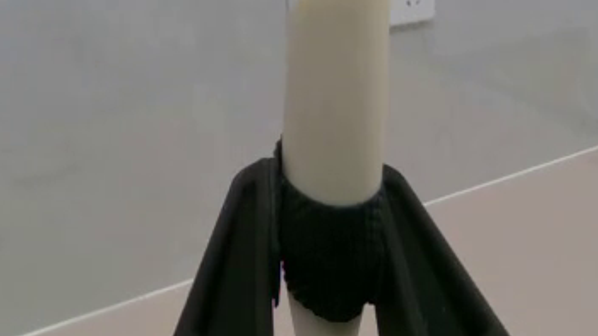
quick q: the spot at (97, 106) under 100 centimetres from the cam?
yes

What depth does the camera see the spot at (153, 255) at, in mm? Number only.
626

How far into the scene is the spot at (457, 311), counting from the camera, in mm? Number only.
80

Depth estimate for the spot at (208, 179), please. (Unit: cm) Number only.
60.4

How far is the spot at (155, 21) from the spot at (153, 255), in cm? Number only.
26.9

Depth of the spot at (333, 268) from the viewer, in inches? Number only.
3.8

